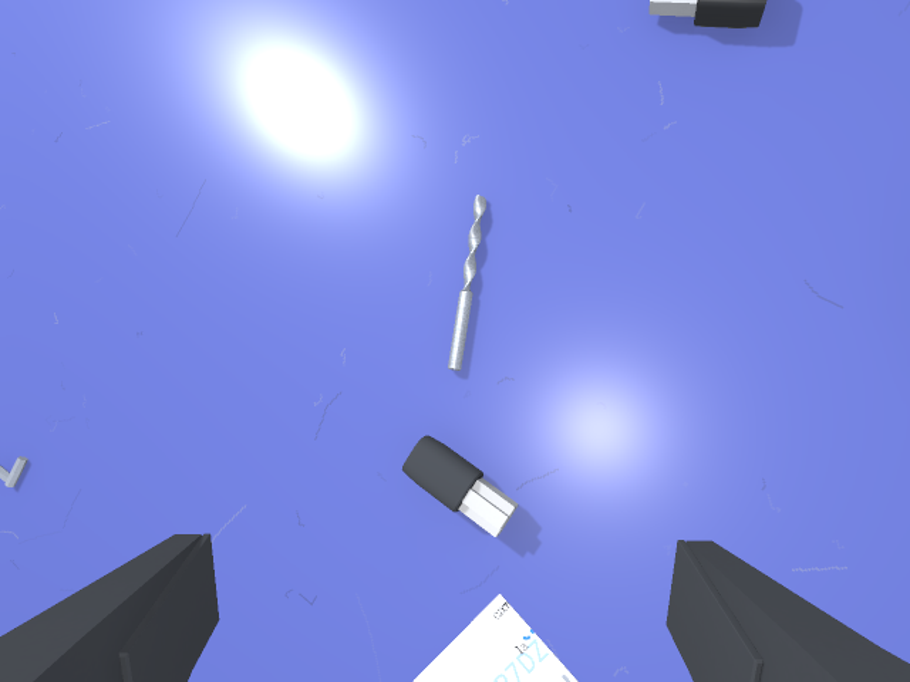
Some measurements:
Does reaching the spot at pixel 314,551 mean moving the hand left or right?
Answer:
left
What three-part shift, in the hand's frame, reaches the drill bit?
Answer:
0.7 cm to the right; 2.9 cm up; 11.5 cm forward
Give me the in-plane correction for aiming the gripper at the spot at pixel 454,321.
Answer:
0.2 cm to the right; 1.8 cm up
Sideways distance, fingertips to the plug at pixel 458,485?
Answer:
0.3 cm to the right
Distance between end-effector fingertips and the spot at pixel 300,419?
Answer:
~13.5 cm
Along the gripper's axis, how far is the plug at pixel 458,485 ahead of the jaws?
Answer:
~8.3 cm
